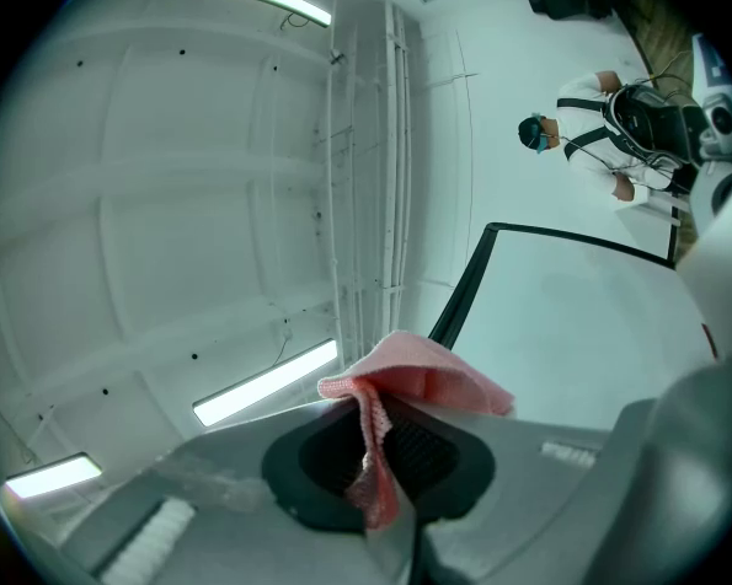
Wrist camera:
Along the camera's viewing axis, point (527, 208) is 1.28 m out.
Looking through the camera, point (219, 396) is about 0.89 m away.
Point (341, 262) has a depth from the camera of 2.45 m.
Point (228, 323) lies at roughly 1.61 m from the camera.
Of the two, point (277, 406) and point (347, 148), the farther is point (277, 406).
